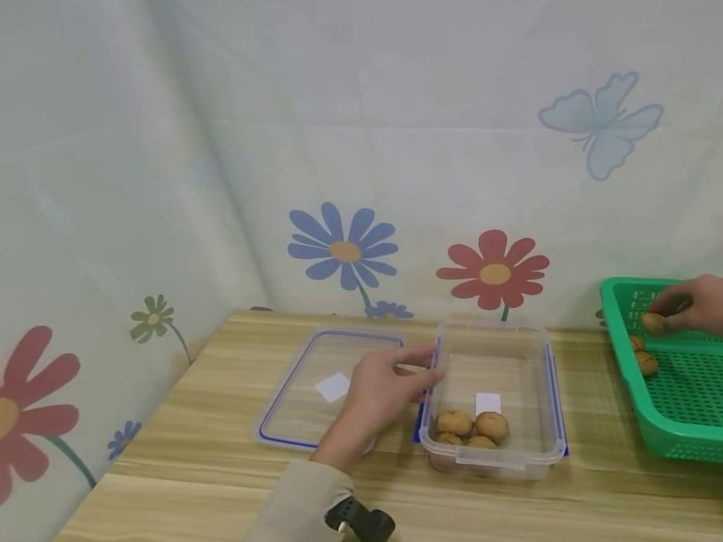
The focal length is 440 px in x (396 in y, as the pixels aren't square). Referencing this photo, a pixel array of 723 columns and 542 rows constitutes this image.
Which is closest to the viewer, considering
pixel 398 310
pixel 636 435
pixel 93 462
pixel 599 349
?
pixel 636 435

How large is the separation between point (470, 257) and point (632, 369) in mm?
245

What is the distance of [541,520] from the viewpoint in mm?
398

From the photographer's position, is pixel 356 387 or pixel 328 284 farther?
pixel 328 284

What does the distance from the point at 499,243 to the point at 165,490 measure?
1.565 feet

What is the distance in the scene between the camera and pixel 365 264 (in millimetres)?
622

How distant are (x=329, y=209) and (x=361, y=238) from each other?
0.058m

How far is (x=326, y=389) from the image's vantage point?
0.580 meters

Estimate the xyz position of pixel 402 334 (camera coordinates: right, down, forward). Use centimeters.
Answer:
(6.2, 10.5, 64.3)

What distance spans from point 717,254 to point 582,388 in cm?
25.5

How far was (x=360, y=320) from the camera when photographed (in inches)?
27.51

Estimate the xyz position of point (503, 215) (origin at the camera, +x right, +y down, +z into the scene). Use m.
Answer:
(0.174, -0.076, 0.517)

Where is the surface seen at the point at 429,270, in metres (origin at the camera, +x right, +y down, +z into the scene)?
(0.097, -0.001, 0.603)

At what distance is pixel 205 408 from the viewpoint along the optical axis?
571 millimetres

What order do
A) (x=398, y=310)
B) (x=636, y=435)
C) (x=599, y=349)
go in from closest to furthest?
(x=636, y=435) → (x=599, y=349) → (x=398, y=310)

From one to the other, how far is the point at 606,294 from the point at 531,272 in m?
0.100

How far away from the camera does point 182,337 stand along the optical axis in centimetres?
66.1

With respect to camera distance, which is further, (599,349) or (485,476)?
(599,349)

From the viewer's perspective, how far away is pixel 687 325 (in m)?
0.436

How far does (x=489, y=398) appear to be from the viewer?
0.529m

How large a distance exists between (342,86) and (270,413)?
422mm

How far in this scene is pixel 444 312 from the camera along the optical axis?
2.137ft

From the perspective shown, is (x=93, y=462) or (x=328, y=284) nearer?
(x=93, y=462)
